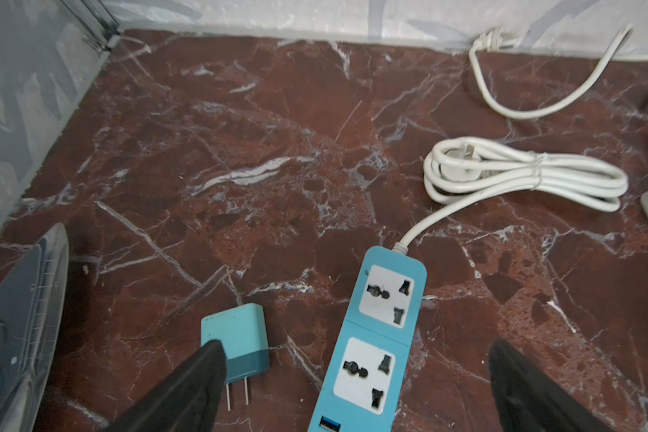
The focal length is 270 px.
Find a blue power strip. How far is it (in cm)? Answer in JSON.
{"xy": [356, 405], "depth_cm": 16.9}
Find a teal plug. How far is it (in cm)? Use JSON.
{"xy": [233, 326], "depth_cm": 19.1}
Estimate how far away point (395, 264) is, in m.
0.202
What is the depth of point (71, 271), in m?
0.234
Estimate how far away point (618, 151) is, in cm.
27.4
